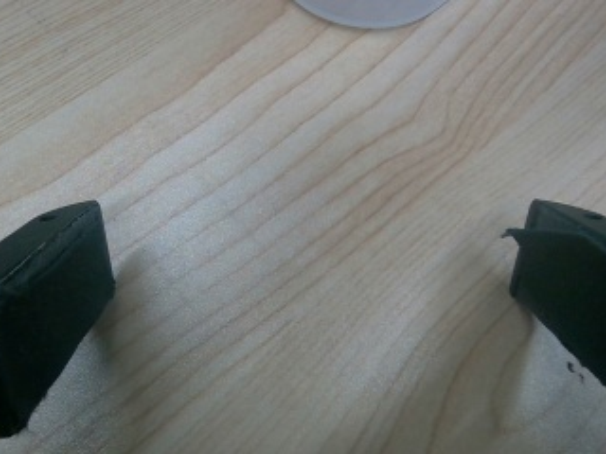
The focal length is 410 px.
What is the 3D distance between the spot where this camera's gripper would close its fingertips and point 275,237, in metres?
0.015

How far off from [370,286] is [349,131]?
4.3 cm

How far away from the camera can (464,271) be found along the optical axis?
0.329ft

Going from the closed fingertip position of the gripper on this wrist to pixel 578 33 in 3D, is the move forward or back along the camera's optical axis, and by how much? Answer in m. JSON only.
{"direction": "forward", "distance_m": 0.019}

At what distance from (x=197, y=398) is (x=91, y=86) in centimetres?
9.1

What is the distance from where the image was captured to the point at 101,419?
8.4 cm

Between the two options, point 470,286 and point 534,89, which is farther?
point 534,89

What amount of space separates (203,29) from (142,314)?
8.8cm

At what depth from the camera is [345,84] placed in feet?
0.391

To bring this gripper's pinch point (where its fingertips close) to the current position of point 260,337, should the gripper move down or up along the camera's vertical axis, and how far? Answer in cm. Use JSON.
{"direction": "down", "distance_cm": 2.3}

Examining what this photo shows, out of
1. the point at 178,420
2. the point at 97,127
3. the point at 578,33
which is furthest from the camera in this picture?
the point at 578,33

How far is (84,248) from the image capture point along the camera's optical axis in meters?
0.075

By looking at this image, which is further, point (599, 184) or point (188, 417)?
point (599, 184)

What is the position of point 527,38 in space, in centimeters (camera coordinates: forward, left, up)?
(12.9, -6.9, 5.8)

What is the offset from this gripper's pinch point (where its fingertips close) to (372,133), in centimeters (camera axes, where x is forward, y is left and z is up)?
(0.2, -1.5, 2.8)

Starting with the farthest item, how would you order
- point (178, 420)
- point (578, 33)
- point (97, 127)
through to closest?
1. point (578, 33)
2. point (97, 127)
3. point (178, 420)

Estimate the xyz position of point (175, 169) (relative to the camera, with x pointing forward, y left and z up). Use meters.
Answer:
(0.107, 0.034, 0.015)

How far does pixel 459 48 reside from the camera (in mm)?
126

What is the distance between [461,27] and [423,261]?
79 millimetres

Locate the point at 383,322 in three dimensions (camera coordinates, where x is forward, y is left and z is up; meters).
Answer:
(0.095, -0.018, -0.022)

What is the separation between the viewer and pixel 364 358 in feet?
0.301

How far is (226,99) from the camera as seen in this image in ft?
0.379

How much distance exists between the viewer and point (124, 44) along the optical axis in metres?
0.121

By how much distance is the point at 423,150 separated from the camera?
11.2 cm

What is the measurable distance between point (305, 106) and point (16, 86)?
8.4cm

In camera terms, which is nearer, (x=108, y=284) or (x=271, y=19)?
(x=108, y=284)
